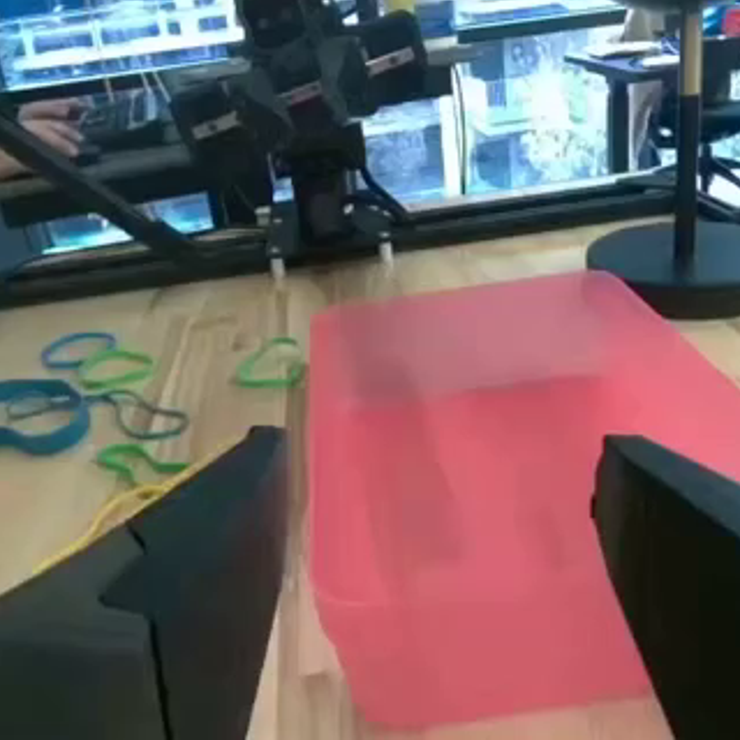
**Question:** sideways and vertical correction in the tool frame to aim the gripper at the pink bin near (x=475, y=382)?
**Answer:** 0.048 metres to the right; 0.144 metres down.

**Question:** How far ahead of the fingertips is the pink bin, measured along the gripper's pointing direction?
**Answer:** 0.335 metres.

